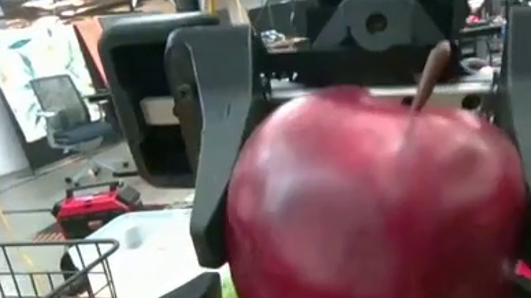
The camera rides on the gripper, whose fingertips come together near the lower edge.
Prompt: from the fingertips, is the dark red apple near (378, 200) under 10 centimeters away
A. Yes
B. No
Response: A

